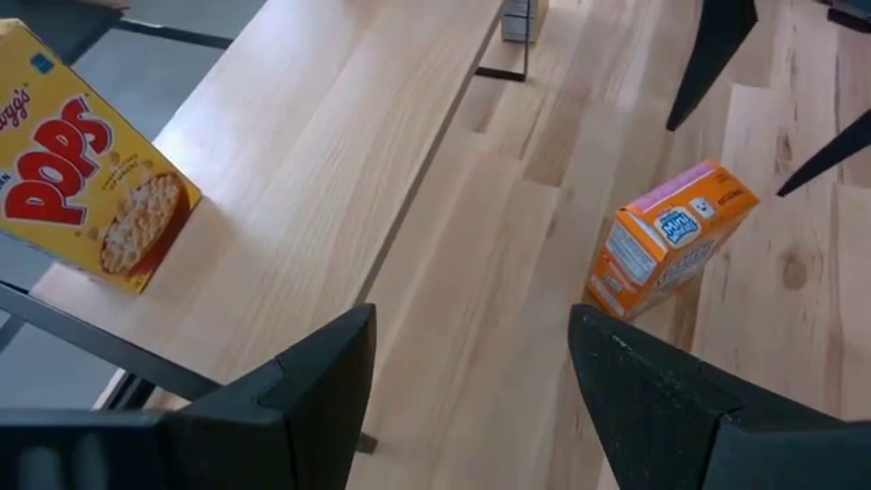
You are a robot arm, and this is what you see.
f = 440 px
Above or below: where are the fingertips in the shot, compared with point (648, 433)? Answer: above
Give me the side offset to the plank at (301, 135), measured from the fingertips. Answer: left: 102 mm
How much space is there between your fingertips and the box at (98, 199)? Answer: ~214 mm
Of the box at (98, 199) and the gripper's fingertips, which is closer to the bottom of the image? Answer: the gripper's fingertips
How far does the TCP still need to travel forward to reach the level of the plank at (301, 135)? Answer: ~202 mm
